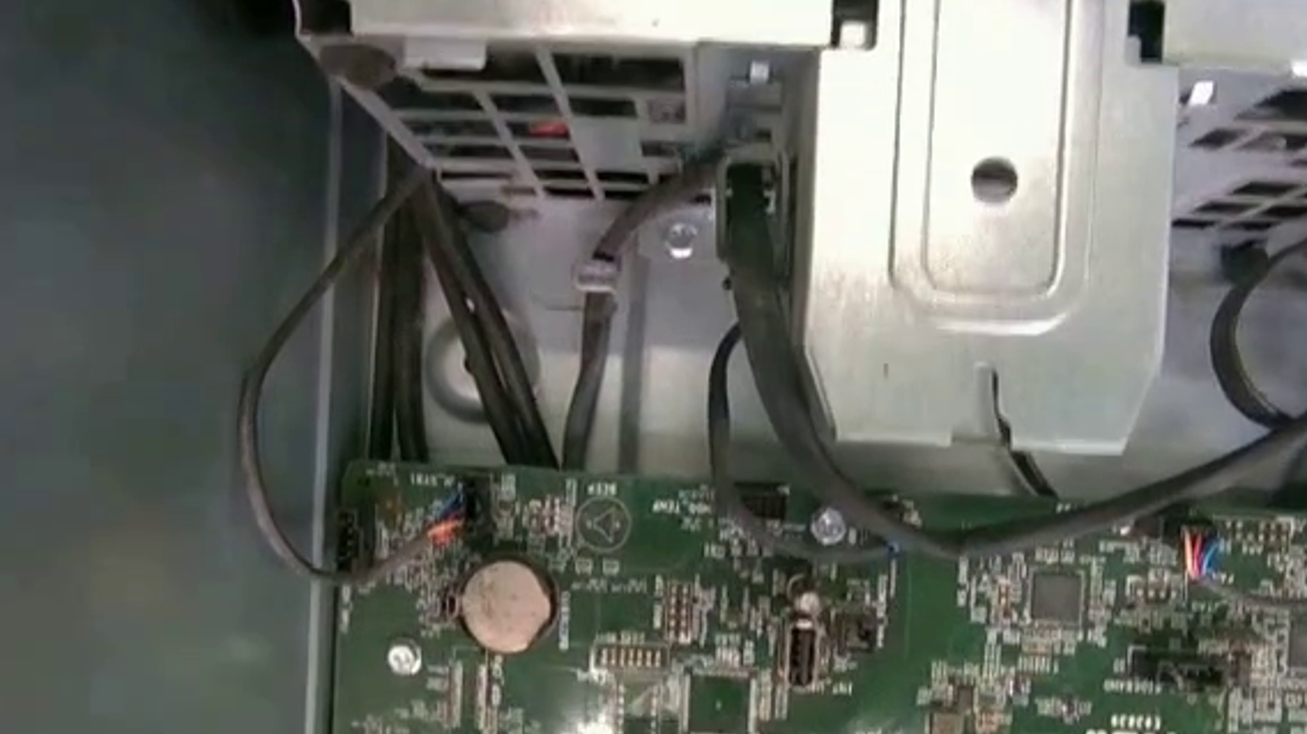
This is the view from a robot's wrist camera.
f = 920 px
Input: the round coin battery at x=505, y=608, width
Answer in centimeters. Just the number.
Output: 2.1
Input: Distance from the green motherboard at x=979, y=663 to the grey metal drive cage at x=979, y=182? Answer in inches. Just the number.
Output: 4.7
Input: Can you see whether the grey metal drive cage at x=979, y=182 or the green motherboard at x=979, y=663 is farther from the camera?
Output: green motherboard
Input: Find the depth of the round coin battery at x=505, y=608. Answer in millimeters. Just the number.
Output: 201
